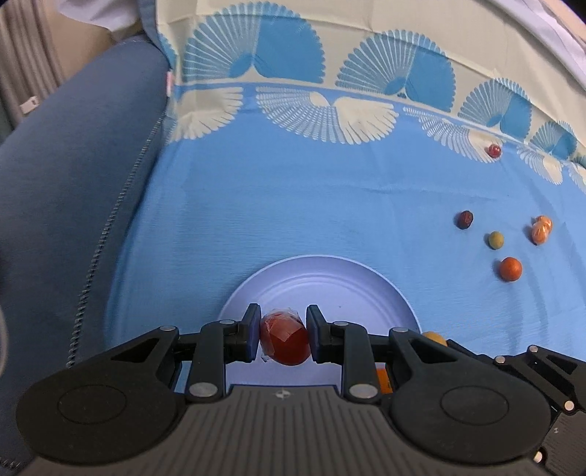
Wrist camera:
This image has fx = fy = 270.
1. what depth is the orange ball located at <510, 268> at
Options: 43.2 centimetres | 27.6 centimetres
27.6 centimetres
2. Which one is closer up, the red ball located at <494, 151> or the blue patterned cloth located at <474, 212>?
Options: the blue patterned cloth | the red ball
the blue patterned cloth
